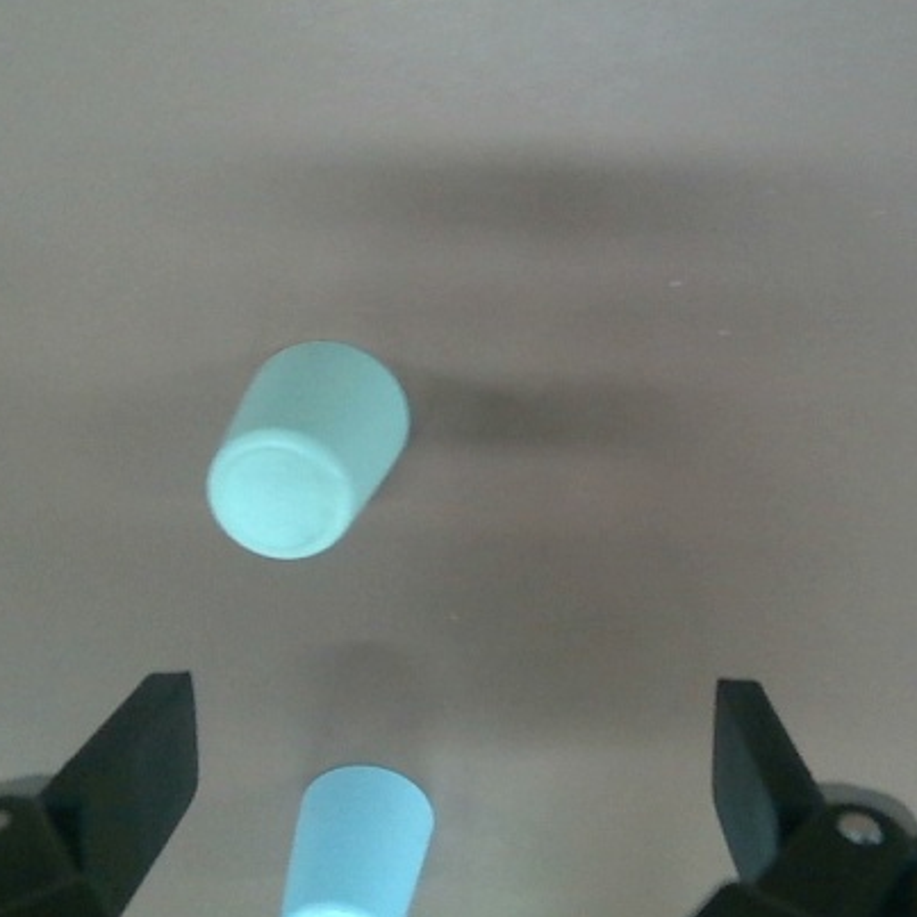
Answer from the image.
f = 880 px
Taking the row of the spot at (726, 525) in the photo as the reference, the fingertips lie below it.
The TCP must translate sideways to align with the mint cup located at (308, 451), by 3 in to the left.
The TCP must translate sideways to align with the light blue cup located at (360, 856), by 3 in to the left.
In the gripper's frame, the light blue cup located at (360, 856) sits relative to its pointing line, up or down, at 8 in down.
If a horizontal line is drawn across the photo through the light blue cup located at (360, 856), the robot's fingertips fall above it.
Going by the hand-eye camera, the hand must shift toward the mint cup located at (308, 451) up.
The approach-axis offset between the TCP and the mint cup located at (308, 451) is 7 in.
